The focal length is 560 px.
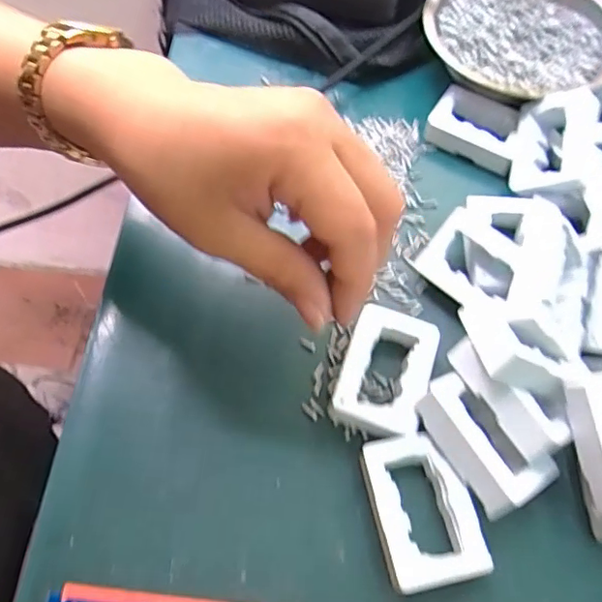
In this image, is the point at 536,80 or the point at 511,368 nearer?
the point at 511,368

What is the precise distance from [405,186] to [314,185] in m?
0.16

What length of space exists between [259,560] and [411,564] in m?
0.06

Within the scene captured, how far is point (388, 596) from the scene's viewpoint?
230 mm

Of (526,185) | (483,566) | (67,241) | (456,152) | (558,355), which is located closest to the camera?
(483,566)

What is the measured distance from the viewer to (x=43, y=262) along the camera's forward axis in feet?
3.63

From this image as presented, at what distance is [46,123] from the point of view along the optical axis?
23.0cm

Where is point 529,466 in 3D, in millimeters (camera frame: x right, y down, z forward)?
(94, 68, 232)

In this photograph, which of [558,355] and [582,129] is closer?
[558,355]

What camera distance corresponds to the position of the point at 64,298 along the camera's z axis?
3.978 feet

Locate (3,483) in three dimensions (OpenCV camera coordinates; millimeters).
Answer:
(-144, 88, 272)

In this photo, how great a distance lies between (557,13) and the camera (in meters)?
0.37

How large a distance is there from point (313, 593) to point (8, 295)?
1173 millimetres

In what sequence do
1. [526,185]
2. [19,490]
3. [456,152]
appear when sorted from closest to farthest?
1. [19,490]
2. [526,185]
3. [456,152]

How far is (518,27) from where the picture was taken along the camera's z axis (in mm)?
371

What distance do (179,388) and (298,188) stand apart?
13.6 cm

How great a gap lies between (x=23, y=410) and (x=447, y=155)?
11.87 inches

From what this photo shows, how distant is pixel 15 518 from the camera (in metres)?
0.26

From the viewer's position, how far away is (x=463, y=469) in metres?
0.24

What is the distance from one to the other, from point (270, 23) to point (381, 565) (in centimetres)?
34.1

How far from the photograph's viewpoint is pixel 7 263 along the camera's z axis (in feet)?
3.67

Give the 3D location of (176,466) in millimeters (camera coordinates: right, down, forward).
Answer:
(-56, 75, 255)
